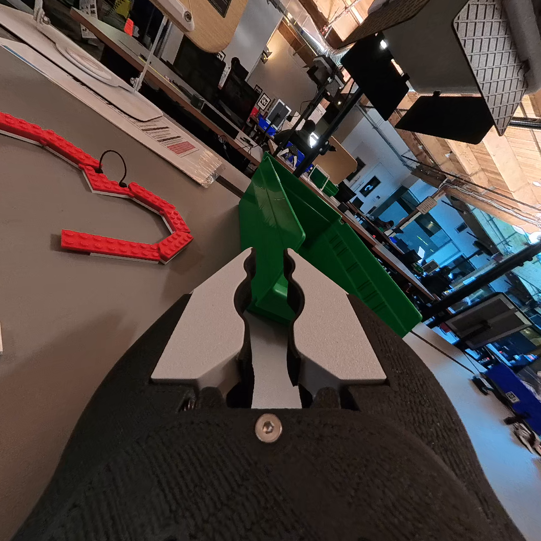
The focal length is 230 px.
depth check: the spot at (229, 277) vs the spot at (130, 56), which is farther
spot at (130, 56)

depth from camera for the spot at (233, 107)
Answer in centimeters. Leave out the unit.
298.5

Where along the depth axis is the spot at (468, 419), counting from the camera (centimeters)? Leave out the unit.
55.2

